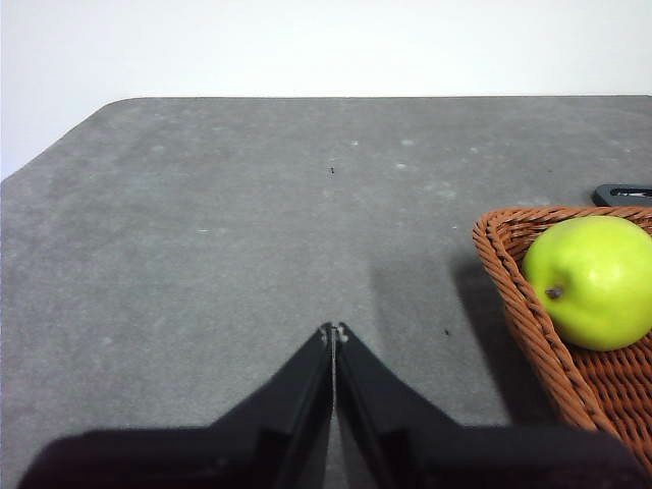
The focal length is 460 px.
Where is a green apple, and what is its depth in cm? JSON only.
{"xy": [587, 267], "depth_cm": 23.1}
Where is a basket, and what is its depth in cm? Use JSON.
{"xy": [616, 408], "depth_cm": 23.3}
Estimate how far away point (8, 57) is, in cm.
67.3
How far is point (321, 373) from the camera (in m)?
0.101
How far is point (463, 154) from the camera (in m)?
0.545
